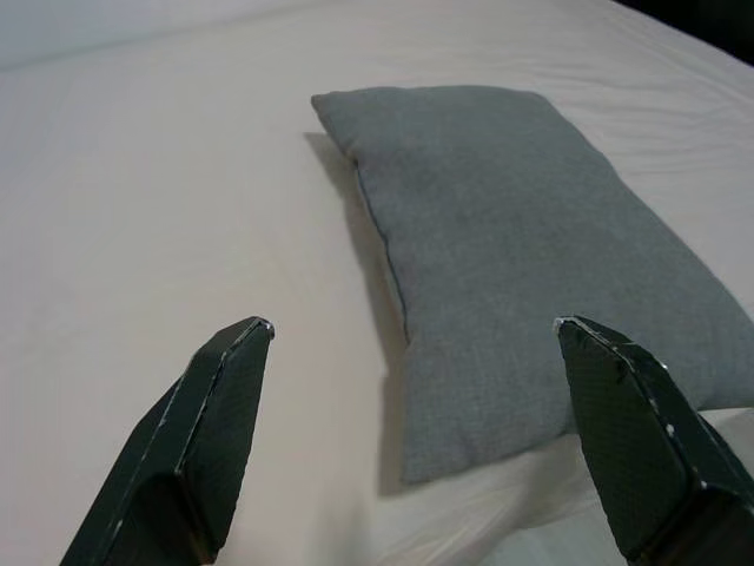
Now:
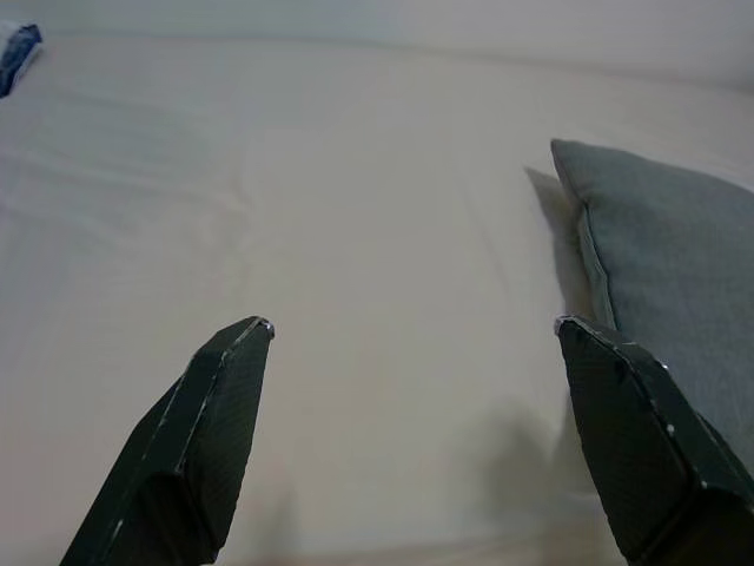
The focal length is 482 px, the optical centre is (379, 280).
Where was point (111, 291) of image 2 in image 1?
out of view
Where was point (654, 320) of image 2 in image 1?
[425, 282]
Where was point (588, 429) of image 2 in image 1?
on the gripper
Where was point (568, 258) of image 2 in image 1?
[361, 222]
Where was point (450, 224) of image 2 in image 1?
[227, 229]
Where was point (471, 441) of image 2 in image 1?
[281, 482]
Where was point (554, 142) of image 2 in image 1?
[314, 99]
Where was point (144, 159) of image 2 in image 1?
out of view
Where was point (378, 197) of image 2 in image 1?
[139, 226]
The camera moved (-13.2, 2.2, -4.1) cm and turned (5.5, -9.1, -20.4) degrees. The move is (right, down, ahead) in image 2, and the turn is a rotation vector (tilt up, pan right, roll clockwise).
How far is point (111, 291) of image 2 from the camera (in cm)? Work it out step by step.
Match in image 1: out of view, so can't triangulate
Depth ≈ 42.0 cm
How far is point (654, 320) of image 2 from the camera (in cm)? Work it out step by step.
Match in image 1: (425, 282)
Lens distortion: small
Without the rotation = (425, 282) rotated by (-5.5, 9.1, 20.4) degrees = (491, 359)
Shift in x = 491 - 654 = -163 px
Pixels from centre = 491 - 379 = 112 px
Depth = (focal length × move right - pixels from centre × move ahead) / shift = (482 × (-13.2) - 112 × (-4.1)) / (-163) = (-6362.4 - (-459.2)) / (-163) = -5903.2 / (-163) = 36.2 cm
